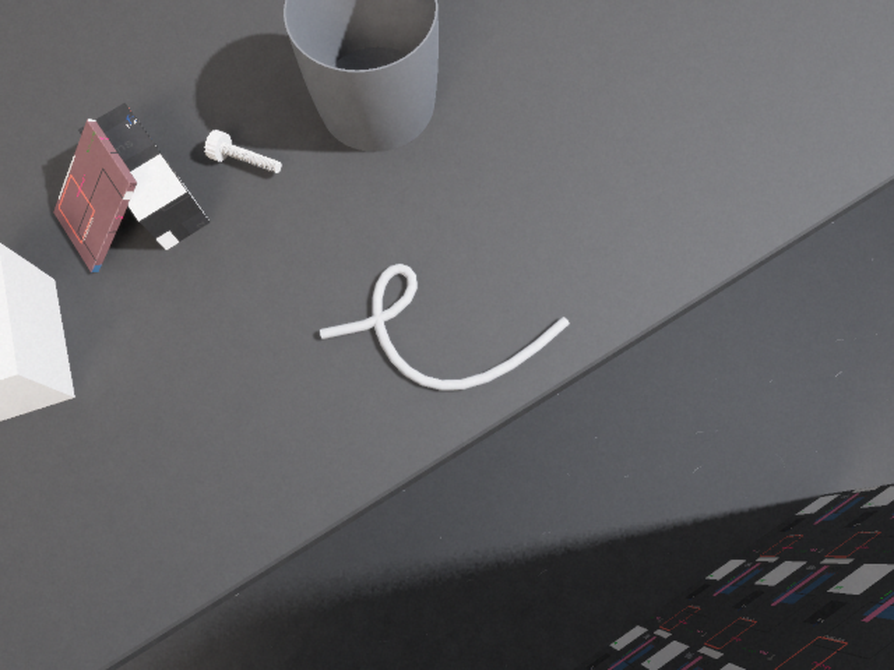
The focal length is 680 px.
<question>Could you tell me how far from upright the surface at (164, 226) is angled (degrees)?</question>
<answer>0</answer>
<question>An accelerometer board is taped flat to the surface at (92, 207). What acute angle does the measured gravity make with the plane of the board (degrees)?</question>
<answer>46</answer>
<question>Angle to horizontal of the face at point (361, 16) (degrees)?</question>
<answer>87</answer>
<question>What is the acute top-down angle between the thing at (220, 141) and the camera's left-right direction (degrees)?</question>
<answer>22</answer>
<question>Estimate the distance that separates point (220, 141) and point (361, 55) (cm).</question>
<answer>11.8</answer>
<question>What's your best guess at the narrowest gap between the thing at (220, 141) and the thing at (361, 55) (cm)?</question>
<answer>4.1</answer>
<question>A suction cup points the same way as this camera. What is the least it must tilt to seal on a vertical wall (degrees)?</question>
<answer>72</answer>
